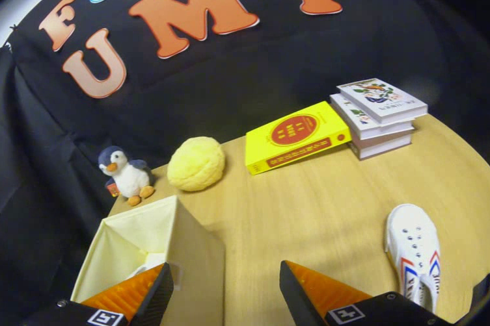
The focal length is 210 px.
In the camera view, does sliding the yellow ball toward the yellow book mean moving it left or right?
Right.

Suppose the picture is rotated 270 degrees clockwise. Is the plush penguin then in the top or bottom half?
Bottom.

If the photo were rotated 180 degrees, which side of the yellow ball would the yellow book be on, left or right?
Left.

